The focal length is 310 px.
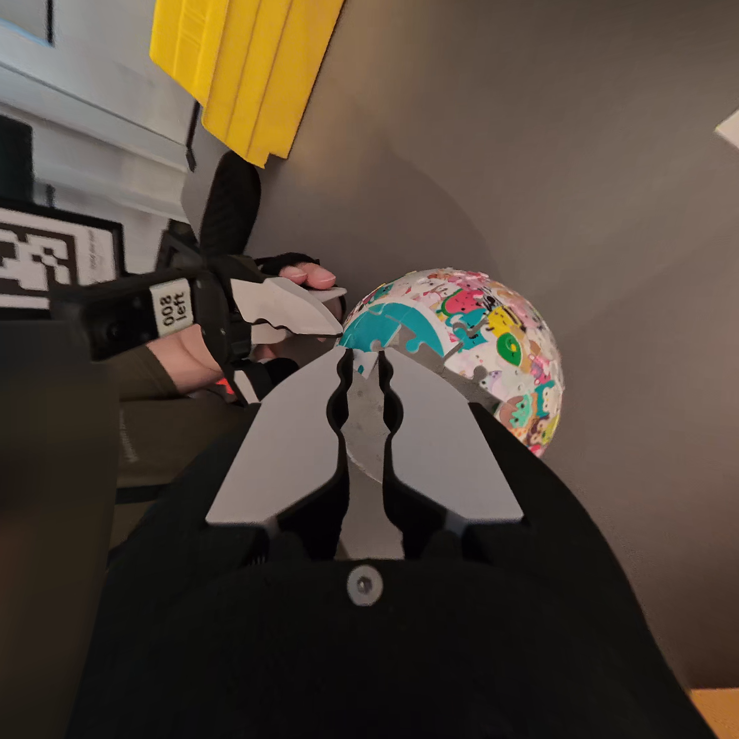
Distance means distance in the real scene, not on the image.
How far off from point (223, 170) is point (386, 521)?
0.524 m

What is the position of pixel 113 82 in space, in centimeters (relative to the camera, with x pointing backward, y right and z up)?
(-191.1, -157.7, 177.1)

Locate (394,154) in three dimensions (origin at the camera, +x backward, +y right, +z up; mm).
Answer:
(-276, 22, 192)

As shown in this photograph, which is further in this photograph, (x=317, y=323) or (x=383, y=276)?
(x=383, y=276)

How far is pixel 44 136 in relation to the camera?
1.806m

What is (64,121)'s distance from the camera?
1.675m

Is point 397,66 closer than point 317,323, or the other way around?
point 317,323

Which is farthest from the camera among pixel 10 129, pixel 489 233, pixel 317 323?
pixel 10 129

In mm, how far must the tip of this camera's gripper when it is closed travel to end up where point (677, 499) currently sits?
185

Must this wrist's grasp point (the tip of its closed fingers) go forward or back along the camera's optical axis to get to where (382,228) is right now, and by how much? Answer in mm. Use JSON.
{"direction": "forward", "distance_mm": 145}

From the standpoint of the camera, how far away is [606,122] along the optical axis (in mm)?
178

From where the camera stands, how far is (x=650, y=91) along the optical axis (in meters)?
0.165

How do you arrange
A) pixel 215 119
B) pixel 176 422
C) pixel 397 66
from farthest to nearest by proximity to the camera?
pixel 176 422
pixel 215 119
pixel 397 66

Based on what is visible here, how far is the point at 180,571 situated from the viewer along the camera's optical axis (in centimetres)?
5.6

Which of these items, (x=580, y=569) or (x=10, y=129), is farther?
(x=10, y=129)

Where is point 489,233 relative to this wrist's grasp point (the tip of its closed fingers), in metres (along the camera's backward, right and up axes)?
(-0.080, 0.088, 0.092)

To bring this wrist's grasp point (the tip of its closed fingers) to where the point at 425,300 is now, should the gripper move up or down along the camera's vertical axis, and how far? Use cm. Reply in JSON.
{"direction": "up", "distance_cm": 2.2}

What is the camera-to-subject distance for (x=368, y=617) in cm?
4.7

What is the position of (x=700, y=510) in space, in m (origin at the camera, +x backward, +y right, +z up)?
(-0.162, 0.173, -0.074)

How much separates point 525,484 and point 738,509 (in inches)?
6.80

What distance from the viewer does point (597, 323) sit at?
0.186m

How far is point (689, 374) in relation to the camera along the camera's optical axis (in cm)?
16.2

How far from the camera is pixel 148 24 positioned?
71.07 inches

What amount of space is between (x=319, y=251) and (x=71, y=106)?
8.415 feet

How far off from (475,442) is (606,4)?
26.6 centimetres

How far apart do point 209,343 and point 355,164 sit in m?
0.224

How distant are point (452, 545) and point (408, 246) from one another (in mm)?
256
